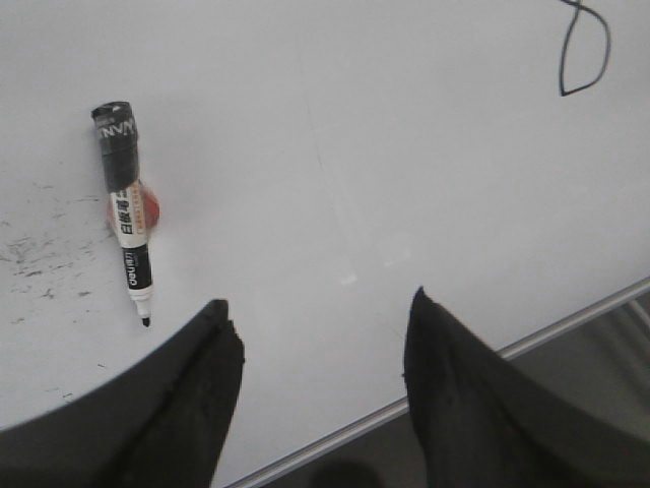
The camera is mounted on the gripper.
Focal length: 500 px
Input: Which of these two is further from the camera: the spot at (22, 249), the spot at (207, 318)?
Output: the spot at (22, 249)
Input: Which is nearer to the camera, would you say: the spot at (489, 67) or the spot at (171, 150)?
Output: the spot at (171, 150)
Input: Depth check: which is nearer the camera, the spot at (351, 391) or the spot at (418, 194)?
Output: the spot at (418, 194)
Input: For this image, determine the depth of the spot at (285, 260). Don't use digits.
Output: thirty-six centimetres
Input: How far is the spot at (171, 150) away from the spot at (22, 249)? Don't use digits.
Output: ten centimetres
